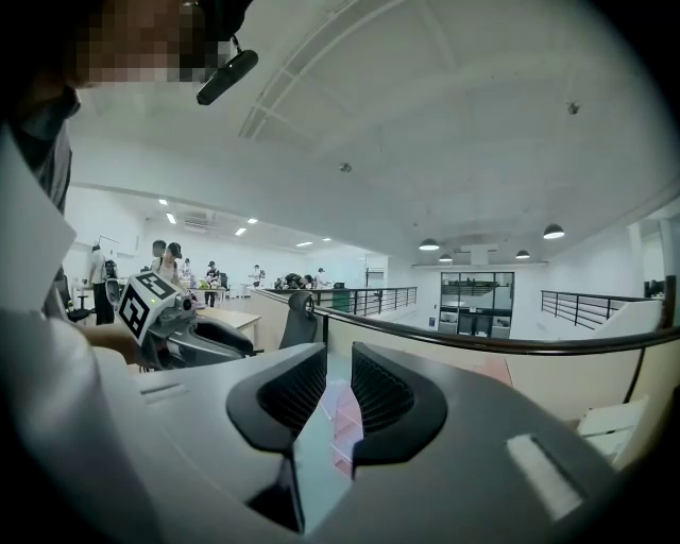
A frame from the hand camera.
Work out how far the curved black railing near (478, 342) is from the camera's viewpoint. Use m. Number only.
0.546
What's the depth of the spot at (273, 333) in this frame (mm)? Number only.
1555
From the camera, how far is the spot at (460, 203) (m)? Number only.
3.416
